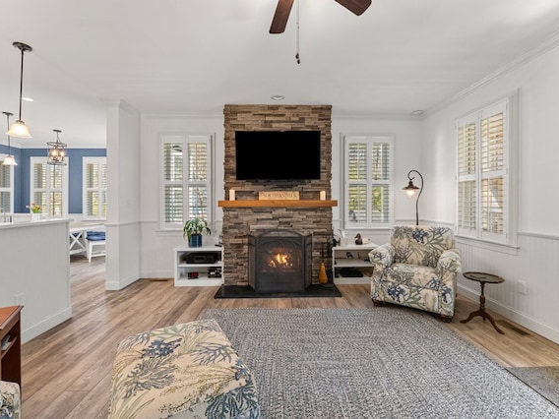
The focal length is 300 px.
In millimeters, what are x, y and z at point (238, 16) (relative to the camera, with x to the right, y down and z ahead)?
(-313, -1491, 2356)

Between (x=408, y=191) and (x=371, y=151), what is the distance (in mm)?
1110

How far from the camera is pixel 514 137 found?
3.05 meters

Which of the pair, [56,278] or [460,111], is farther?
[460,111]

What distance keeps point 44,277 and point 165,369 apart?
2.39 m

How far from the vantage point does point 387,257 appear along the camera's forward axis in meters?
3.47

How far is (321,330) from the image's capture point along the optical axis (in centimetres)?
287

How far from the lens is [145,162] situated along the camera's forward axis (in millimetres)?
4951

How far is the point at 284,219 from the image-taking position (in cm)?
451

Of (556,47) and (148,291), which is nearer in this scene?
(556,47)

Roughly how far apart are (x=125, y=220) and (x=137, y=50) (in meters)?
2.51

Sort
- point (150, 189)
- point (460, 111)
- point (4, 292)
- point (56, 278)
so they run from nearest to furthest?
point (4, 292) → point (56, 278) → point (460, 111) → point (150, 189)

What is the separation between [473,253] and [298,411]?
9.96 feet

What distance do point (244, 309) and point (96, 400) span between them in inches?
69.0

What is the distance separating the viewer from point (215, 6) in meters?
2.25

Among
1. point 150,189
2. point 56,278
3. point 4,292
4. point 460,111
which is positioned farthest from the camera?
point 150,189

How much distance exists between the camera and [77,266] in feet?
19.9

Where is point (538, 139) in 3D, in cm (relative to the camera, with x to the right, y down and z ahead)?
(243, -66, 281)

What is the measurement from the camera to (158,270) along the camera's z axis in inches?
196

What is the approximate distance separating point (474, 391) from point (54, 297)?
3707 mm

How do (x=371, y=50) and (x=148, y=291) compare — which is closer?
(x=371, y=50)

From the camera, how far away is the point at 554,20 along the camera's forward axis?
2.37 m

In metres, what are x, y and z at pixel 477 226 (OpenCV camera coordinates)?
(2.37, 0.21, 3.58)
